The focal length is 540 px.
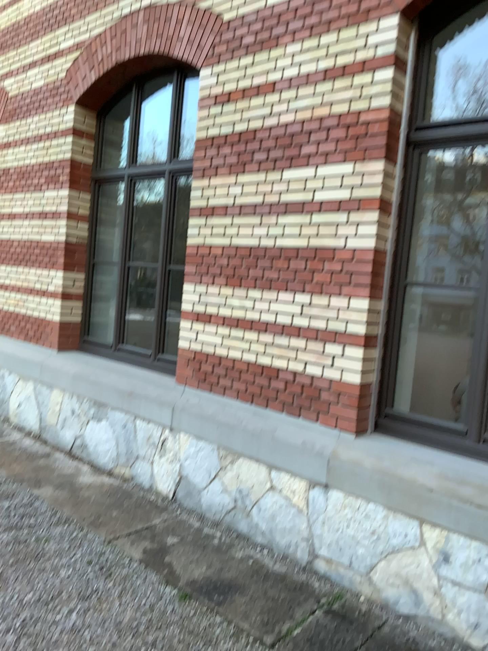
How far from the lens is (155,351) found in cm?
487

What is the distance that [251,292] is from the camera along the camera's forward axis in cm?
360

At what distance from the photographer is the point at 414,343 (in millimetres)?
3740

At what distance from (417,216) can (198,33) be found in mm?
2151

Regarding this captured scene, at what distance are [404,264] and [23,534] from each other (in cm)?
285

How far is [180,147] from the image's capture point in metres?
4.58

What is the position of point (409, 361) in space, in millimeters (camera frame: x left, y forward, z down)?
(-1113, 3605, 286)

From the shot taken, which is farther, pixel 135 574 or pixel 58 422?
pixel 58 422

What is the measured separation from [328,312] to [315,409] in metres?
0.59

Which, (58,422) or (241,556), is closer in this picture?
(241,556)

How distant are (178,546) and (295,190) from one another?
7.56 feet

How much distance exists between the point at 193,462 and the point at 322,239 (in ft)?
5.94

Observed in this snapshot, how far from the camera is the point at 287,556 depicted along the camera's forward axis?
3145 mm

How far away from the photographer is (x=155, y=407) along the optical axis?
4211mm

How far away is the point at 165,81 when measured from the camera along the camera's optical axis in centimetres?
461

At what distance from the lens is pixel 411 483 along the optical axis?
2.78m

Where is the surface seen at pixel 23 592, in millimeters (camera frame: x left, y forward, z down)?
(1121, 2740, 1395)

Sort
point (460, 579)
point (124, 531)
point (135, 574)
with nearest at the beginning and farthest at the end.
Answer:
point (460, 579) < point (135, 574) < point (124, 531)

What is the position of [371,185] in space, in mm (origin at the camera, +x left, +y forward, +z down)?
(-720, 3027, -746)

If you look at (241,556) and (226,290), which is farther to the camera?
(226,290)

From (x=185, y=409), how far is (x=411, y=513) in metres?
1.77

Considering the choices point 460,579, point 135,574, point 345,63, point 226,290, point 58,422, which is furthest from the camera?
point 58,422

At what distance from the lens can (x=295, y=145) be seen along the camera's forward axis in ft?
11.1
